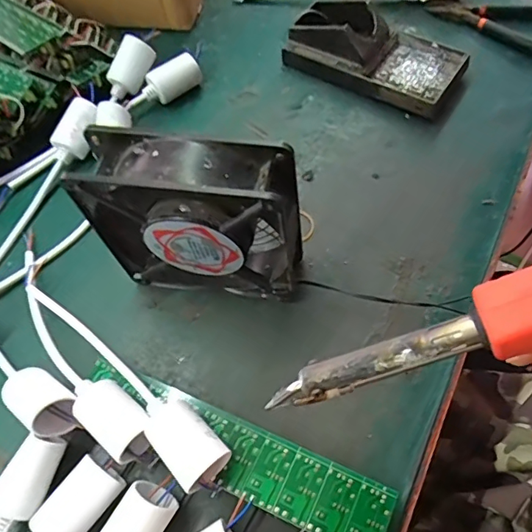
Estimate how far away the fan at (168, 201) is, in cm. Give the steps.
Edge pixels: (61, 185), (299, 210)
Actual span ≈ 15.2 cm
Apparent span = √((299 − 61)² + (210 − 185)²) = 239 px
Focal length ≈ 480 px
Distance from the camera = focal length × actual span / apparent span = 480 × 15.2 / 239 = 30.5 cm
